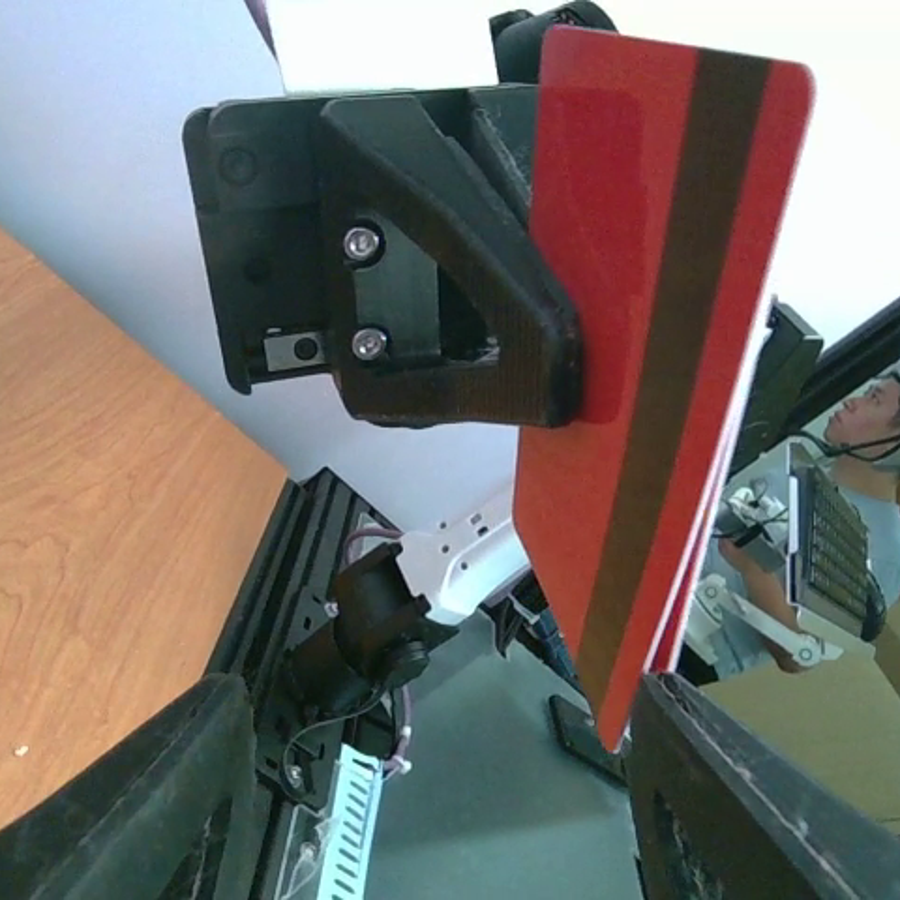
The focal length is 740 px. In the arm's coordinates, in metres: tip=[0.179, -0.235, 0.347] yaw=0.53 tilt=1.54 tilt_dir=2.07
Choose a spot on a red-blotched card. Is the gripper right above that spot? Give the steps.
Red-blotched card: at (668, 145)
Where the gripper would land: (437, 720)
Offset right in the image ≈ -0.032 m (measured in the arm's xy plane; from this camera angle, the point appears right of the landing spot)
Offset up in the image ≈ 0.012 m
Image right, in the arm's axes = (cos(yaw), sin(yaw)) = (cos(0.53), sin(0.53)) = (0.863, 0.506)
Image up, in the arm's axes = (-sin(yaw), cos(yaw)) = (-0.506, 0.863)
Move = offset right × image right + offset up × image up = -0.032 × (0.863, 0.506) + 0.012 × (-0.506, 0.863) = (-0.034, -0.006) m
Goal = tip + move = (0.179, -0.235) + (-0.034, -0.006) = (0.145, -0.241) m
Distance to move = √((-0.034)² + (-0.006)²) = 0.035 m
Lined up (within 0.02 m)? 0.035 ≥ 0.02, so no
